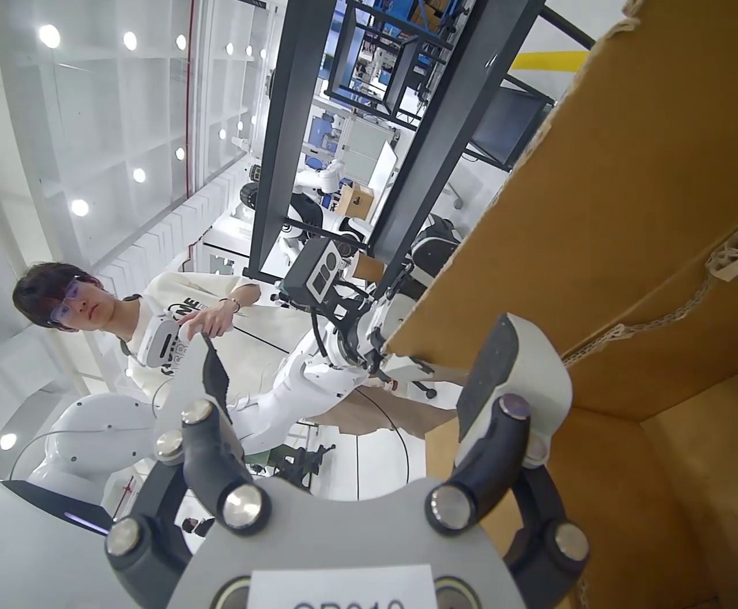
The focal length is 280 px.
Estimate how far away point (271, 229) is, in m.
0.67
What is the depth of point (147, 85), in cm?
351.4
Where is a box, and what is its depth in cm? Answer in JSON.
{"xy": [354, 203], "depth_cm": 155.6}
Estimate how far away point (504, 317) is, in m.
0.10
